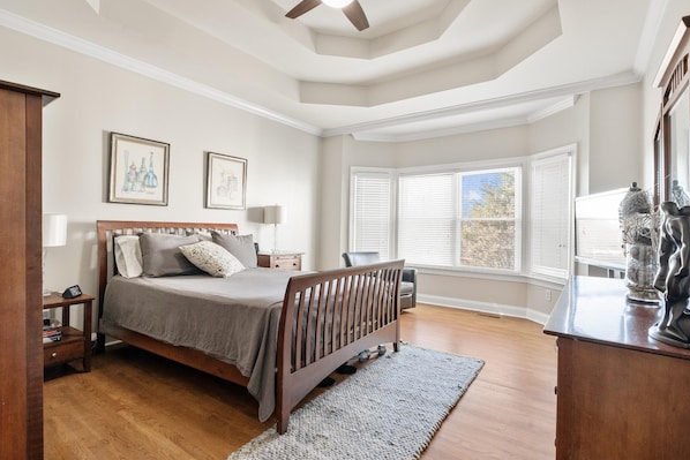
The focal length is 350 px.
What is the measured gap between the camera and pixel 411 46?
355cm

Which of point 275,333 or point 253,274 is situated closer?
point 275,333

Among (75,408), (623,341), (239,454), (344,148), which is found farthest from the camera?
(344,148)

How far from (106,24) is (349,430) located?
3.49 metres

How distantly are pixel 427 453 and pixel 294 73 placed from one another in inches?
156

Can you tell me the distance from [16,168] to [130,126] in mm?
2725

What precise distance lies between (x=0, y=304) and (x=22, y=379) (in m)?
0.24

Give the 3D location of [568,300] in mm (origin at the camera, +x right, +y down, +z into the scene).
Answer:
(1007, 317, 1603)

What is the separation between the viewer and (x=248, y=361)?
2.08 meters

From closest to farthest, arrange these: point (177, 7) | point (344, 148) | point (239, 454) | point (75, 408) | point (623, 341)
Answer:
point (623, 341) → point (239, 454) → point (75, 408) → point (177, 7) → point (344, 148)

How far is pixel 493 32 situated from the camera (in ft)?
10.9

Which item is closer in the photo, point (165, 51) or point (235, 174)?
point (165, 51)

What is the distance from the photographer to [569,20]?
2668mm

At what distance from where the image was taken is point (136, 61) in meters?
3.39

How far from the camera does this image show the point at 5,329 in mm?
1036

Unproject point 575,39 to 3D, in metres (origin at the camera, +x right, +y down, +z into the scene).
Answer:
(1.91, -1.59, 2.93)

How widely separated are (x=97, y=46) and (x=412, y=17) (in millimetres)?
2901

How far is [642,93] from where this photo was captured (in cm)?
344

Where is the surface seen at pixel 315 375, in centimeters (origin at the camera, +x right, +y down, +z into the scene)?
(-19, 93, 227)

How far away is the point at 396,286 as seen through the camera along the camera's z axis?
338 cm

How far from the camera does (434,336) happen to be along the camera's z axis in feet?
12.7

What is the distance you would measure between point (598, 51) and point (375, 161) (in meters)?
3.19

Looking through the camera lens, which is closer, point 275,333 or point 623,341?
point 623,341
